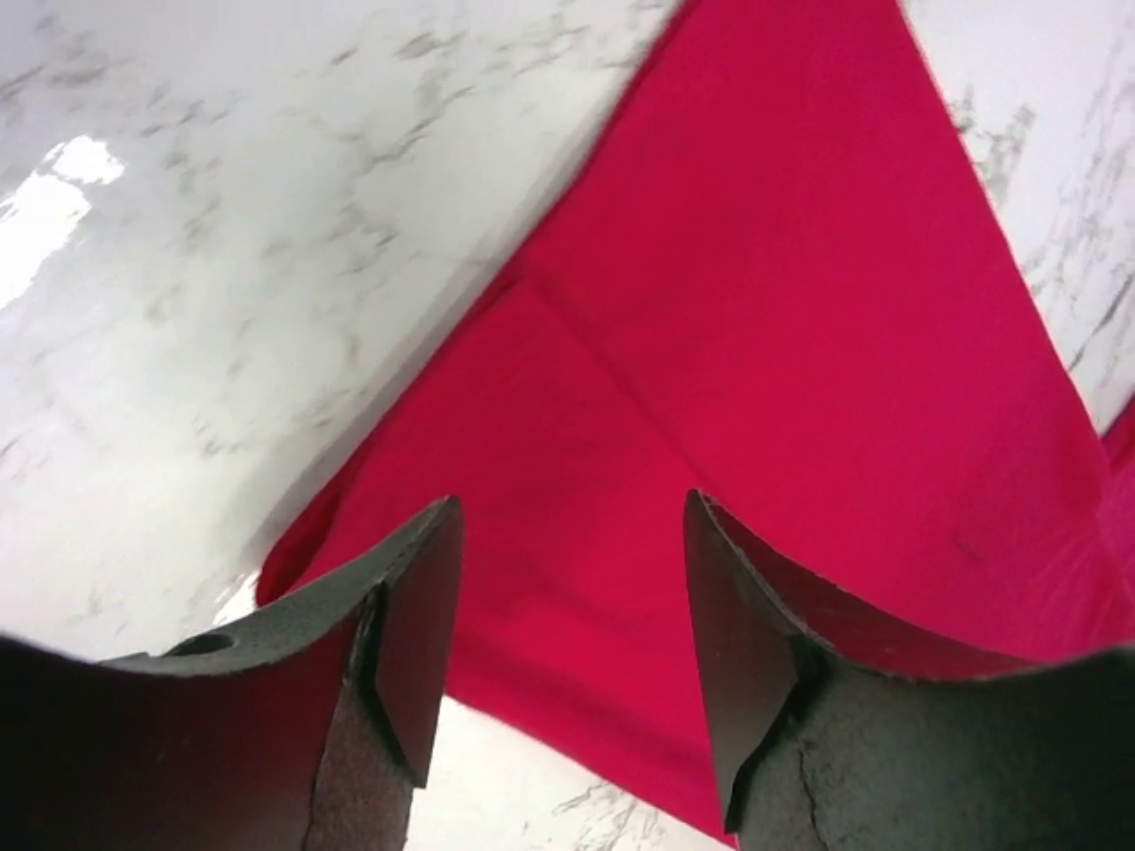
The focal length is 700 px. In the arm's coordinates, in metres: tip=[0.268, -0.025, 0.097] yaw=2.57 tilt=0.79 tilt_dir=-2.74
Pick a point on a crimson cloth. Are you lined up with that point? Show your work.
Crimson cloth: at (770, 311)
Spot straight below the gripper: (439, 428)
Gap right in the picture ~ 0.140 m
Gap up in the picture ~ 0.030 m
Picture right, in the arm's axes = (cos(yaw), sin(yaw)) = (cos(2.57), sin(2.57)) = (-0.841, 0.541)
Picture up, in the arm's axes = (-sin(yaw), cos(yaw)) = (-0.541, -0.841)
Move = gap right * picture right + gap up * picture up = 0.140 * (-0.841, 0.541) + 0.030 * (-0.541, -0.841) = (-0.134, 0.051) m
New position = tip + move = (0.268, -0.025) + (-0.134, 0.051) = (0.134, 0.026) m
Distance to move = sqrt((-0.134)**2 + 0.051**2) = 0.143 m
Lined up (within 0.02 m)? 0.143 >= 0.02, so no
